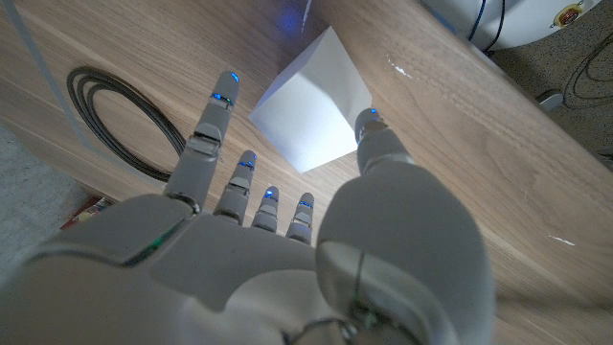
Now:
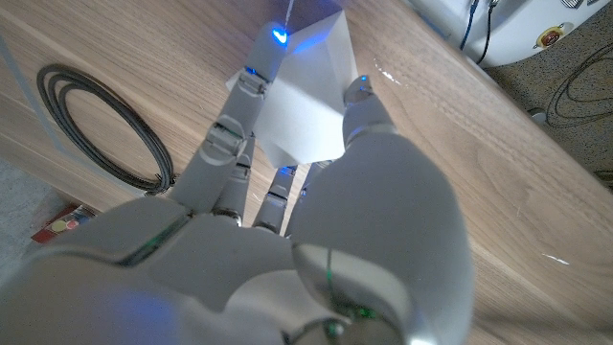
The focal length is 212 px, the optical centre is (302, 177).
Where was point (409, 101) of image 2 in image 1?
[420, 93]
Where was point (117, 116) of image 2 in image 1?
[141, 113]
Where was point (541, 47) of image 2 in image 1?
[559, 26]
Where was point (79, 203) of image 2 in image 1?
[102, 196]
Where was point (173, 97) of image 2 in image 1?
[195, 94]
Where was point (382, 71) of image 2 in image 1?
[395, 66]
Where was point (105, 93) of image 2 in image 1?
[131, 92]
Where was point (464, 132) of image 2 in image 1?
[473, 122]
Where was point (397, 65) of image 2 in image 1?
[409, 60]
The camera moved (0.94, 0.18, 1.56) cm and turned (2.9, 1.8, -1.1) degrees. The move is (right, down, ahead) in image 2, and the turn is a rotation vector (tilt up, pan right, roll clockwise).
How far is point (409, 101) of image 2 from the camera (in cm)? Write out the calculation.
Match in image 1: (420, 93)
Lens distortion: small, but non-square pixels can throw off triangulation
Depth ≈ 16.8 cm
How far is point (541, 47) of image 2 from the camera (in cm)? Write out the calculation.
Match in image 1: (559, 26)
Lens distortion: small, but non-square pixels can throw off triangulation
Depth ≈ 46.9 cm
